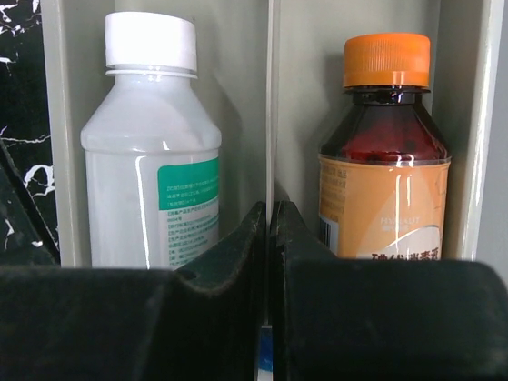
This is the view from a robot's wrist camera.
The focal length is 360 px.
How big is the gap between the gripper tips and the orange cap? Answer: Distance from the claw tips to the orange cap is estimated at 0.074 m.
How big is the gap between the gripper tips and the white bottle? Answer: Distance from the claw tips to the white bottle is estimated at 0.060 m.
